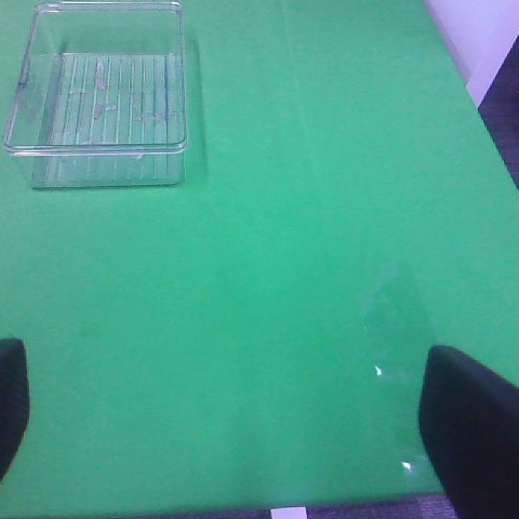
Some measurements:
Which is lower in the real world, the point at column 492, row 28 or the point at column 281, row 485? The point at column 281, row 485.
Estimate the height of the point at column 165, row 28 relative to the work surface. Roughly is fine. Approximately 20mm.
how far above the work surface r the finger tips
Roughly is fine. Approximately 214mm.
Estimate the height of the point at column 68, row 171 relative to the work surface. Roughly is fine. Approximately 17mm.
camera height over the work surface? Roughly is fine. Approximately 331mm.
